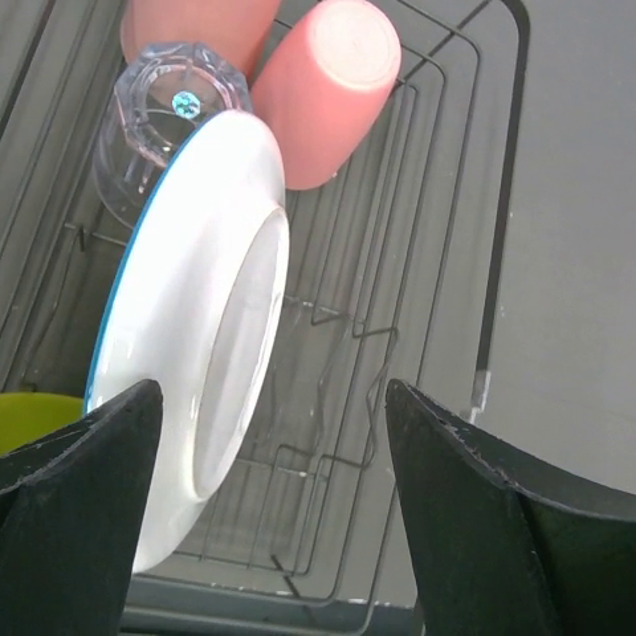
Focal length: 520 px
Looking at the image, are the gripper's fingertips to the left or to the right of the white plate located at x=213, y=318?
right
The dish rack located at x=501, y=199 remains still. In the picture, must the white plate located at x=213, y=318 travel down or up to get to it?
up
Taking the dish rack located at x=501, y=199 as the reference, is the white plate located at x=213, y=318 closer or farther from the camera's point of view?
closer
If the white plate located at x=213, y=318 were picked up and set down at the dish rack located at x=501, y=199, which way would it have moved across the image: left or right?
right
